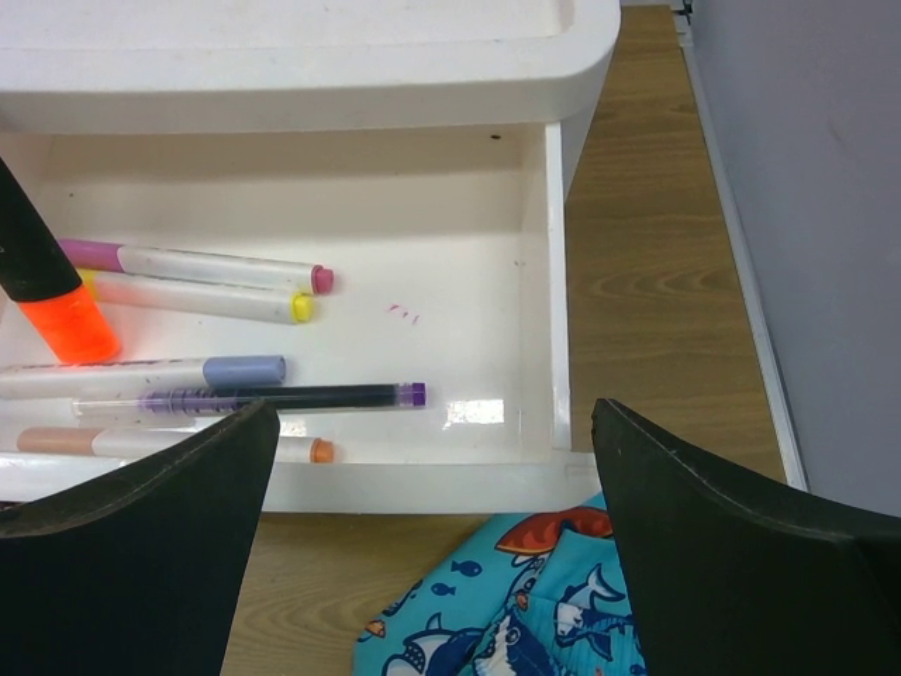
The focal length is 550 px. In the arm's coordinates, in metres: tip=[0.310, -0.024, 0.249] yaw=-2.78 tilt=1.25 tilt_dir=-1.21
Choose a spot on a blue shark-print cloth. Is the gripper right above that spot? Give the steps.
Blue shark-print cloth: pixel (530, 599)
Where the gripper would land: (441, 462)
Gap right in the image ≈ 0.050 m
Gap up in the image ≈ -0.058 m
Image right, in the arm's axes = (cos(yaw), sin(yaw)) = (cos(-2.78), sin(-2.78)) = (-0.935, -0.354)
Image up, in the arm's axes = (-sin(yaw), cos(yaw)) = (0.354, -0.935)
Move = gap right × image right + gap up × image up = 0.050 × (-0.935, -0.354) + (-0.058) × (0.354, -0.935) = (-0.067, 0.037) m
Target = tip + move = (0.310, -0.024) + (-0.067, 0.037) = (0.243, 0.013) m
Distance to move = √((-0.067)² + 0.037²) = 0.077 m
Lined up (within 0.02 m)? 0.077 ≥ 0.02, so no
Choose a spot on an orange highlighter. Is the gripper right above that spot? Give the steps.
Orange highlighter: pixel (38, 278)
Where the gripper would land: (441, 462)
Gap right in the image ≈ -0.145 m
Gap up in the image ≈ 0.059 m
Image right, in the arm's axes = (cos(yaw), sin(yaw)) = (cos(-2.78), sin(-2.78)) = (-0.935, -0.354)
Image up, in the arm's axes = (-sin(yaw), cos(yaw)) = (0.354, -0.935)
Move = gap right × image right + gap up × image up = -0.145 × (-0.935, -0.354) + 0.059 × (0.354, -0.935) = (0.156, -0.004) m
Target = tip + move = (0.310, -0.024) + (0.156, -0.004) = (0.466, -0.028) m
Distance to move = √(0.156² + (-0.004)²) = 0.156 m
Lined up (within 0.02 m)? 0.156 ≥ 0.02, so no
